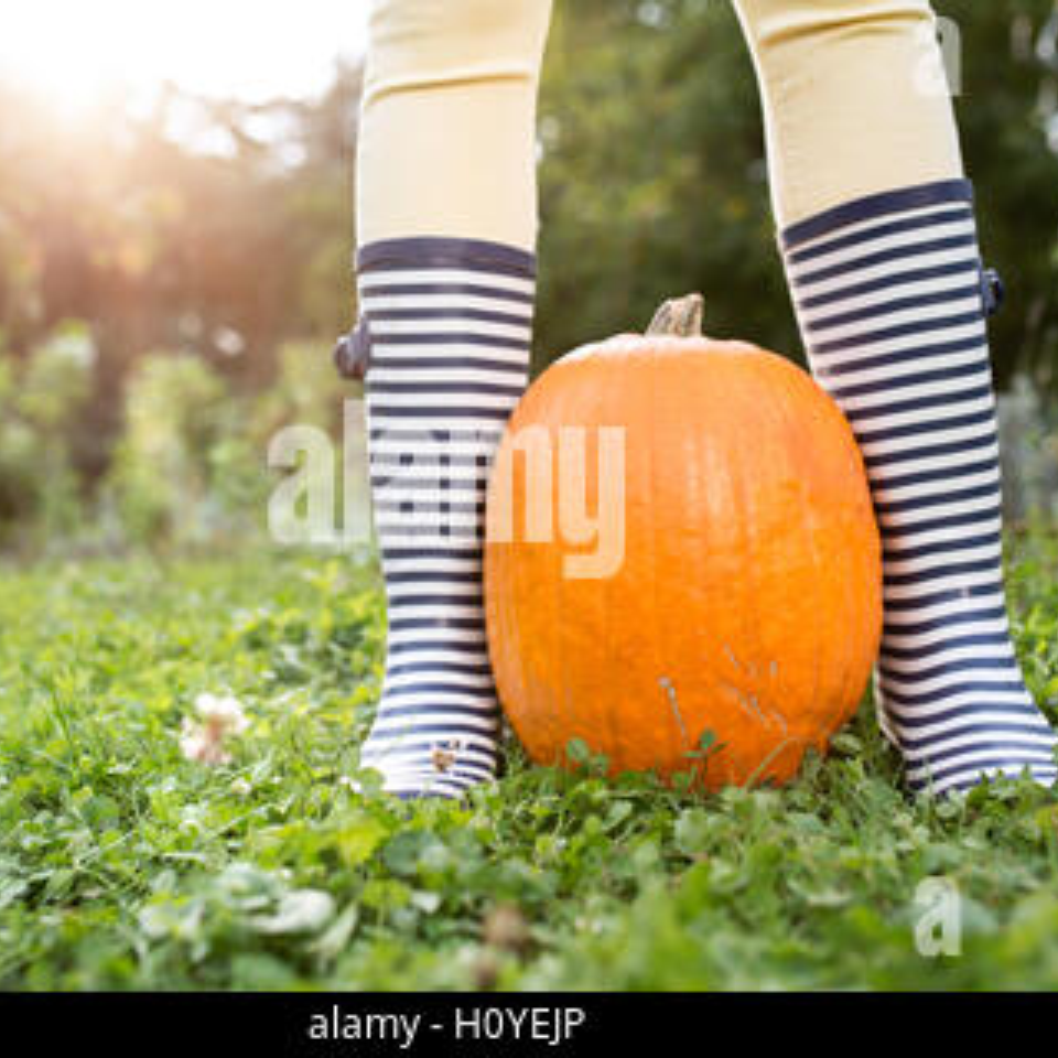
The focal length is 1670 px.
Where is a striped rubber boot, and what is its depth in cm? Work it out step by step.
Pixel: (927, 471)
Endpoints: (881, 200), (973, 781)
Apparent size = √((973 − 881)² + (781 − 200)²) = 588 px
Physical size ≈ 33.9 cm
Distance from the camera = focal length × physical size ÷ apparent size = 1670 × 33.9 ÷ 588 = 96.3 cm
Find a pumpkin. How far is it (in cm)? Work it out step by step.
Pixel: (689, 560)
Endpoints: (662, 309), (702, 785)
Apparent size = √((702 − 662)² + (785 − 309)²) = 478 px
Physical size ≈ 27.0 cm
Distance from the camera = focal length × physical size ÷ apparent size = 1670 × 27.0 ÷ 478 = 94.3 cm
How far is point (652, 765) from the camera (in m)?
0.952
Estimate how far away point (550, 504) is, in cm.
94.8
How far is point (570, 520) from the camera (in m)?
0.947
